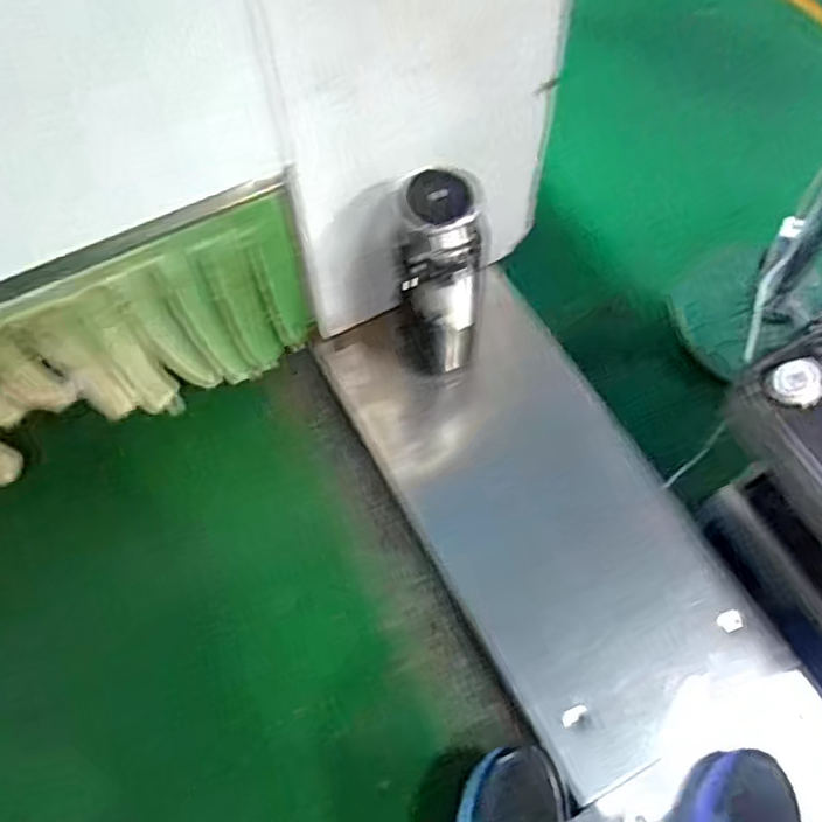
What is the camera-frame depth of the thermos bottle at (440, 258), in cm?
73.7
